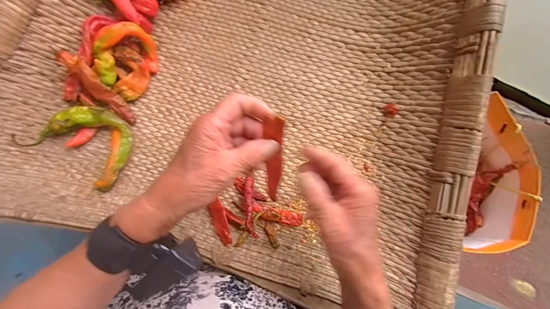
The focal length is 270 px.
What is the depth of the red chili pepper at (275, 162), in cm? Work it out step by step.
Edges: (277, 115), (272, 199)
True size ≈ 8.5 cm
Size in pixels = √((277 − 272)² + (199 − 115)²) = 84 px
Distance from the camera = focal length × true size / size in pixels = 270 × 8.5 / 84 = 27.3 cm
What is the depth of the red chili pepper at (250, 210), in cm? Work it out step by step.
Edges: (249, 175), (252, 236)
True size ≈ 7.9 cm
Size in pixels = √((252 − 249)² + (236 − 175)²) = 61 px
Distance from the camera = focal length × true size / size in pixels = 270 × 7.9 / 61 = 35.0 cm
